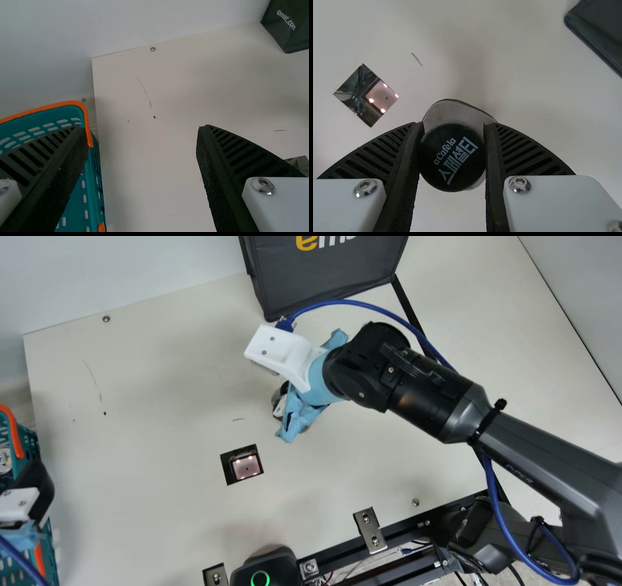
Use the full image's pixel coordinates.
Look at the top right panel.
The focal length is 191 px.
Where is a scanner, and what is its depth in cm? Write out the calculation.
Location: (366, 94)
Edges: (348, 78), (384, 112)
Size in pixels = sqrt((384 - 348)^2 + (112 - 78)^2) = 50 px
Actual size ≈ 7.0 cm
Distance from the camera = focal length * actual size / size in pixels = 191 * 7.0 / 50 = 26.7 cm
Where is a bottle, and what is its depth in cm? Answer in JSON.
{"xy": [452, 157], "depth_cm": 10.1}
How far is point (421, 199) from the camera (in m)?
0.27
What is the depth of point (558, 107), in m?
0.28
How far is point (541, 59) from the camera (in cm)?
27.3
